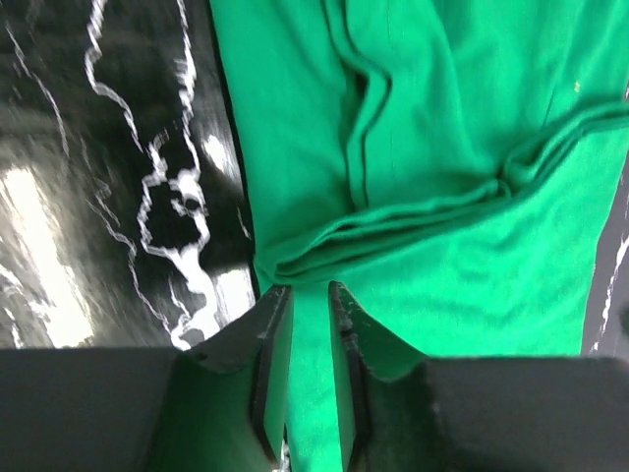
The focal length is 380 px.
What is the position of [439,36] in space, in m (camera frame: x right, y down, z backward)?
(0.046, -0.076, -0.142)

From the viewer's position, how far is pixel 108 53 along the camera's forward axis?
11.2cm

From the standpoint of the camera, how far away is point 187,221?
140 mm

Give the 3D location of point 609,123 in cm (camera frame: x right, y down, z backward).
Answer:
(15.3, -6.0, -19.7)

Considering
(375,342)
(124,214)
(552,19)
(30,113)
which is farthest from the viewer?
(552,19)

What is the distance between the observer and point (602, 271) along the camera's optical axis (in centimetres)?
29.6

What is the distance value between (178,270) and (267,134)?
62 millimetres

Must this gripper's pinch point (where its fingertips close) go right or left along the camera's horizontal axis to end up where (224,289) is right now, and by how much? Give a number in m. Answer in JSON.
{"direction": "left", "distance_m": 0.036}

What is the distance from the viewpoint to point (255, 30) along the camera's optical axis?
4.82 inches

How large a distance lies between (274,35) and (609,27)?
6.61 inches

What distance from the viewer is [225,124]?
0.13 m

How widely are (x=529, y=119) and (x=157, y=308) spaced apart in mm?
183

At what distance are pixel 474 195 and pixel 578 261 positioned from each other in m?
0.12

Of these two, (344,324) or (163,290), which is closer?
(344,324)

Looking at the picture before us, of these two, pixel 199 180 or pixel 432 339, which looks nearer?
pixel 199 180

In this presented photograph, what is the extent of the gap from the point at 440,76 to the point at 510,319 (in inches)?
5.69

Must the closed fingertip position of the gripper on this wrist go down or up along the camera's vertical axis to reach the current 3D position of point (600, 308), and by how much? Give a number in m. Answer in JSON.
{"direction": "down", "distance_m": 0.038}

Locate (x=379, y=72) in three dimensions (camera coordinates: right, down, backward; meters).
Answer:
(0.022, -0.059, -0.134)

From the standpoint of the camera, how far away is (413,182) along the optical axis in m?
0.16

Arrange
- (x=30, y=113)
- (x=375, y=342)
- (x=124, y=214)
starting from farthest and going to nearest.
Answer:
(x=124, y=214)
(x=30, y=113)
(x=375, y=342)

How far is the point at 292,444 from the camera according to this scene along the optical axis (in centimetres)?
18.6

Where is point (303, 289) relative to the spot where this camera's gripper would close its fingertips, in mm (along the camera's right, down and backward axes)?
(-3, 1, -9)

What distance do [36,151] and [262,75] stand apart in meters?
0.07

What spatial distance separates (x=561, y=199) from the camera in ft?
0.68

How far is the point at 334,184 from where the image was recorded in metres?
0.15

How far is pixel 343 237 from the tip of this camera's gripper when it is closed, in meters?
0.03
